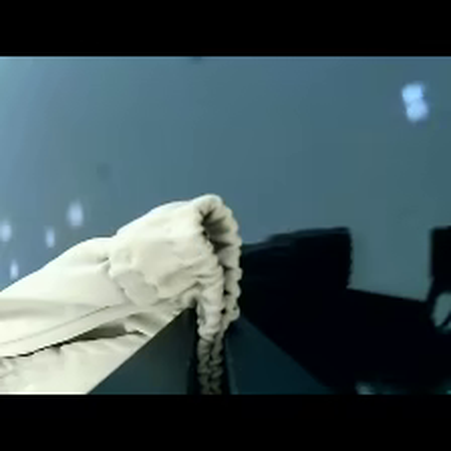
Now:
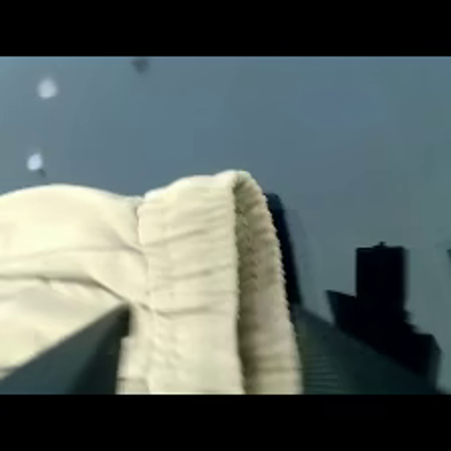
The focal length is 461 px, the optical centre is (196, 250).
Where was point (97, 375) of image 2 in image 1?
on the gripper
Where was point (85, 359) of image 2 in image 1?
on the gripper
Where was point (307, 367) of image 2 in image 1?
on the gripper
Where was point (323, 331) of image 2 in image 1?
on the gripper
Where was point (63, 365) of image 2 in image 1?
on the gripper
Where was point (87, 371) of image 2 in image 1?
on the gripper
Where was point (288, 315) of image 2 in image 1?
moved
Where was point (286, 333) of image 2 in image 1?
moved
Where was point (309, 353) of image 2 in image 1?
on the gripper
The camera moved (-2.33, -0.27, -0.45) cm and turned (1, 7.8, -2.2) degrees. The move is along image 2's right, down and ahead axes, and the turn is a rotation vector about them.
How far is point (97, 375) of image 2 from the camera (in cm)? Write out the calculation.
Same point in image 1: it moves with the camera, so can't triangulate
Estimated depth ~ 13.3 cm
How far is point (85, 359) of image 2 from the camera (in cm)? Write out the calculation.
Same point in image 1: it moves with the camera, so can't triangulate
Estimated depth ~ 12.2 cm
